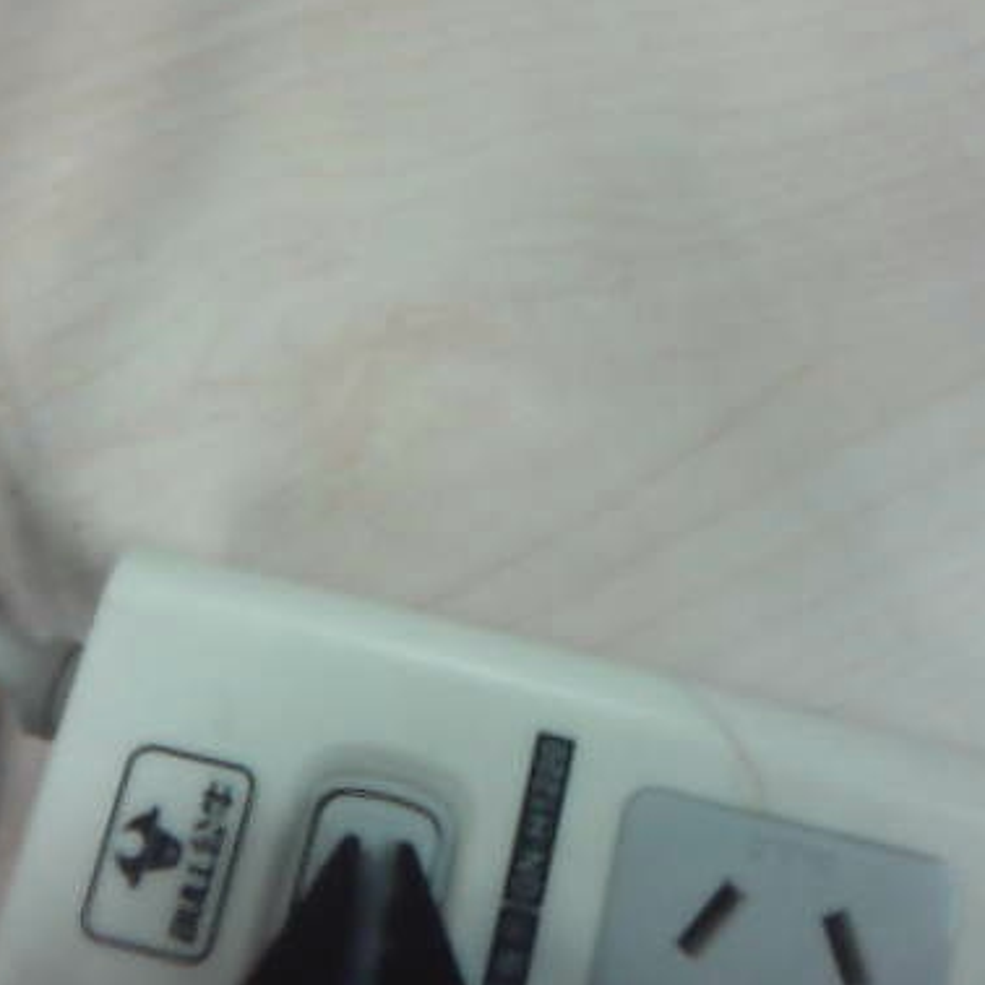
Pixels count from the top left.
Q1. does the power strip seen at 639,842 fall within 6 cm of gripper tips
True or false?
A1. True.

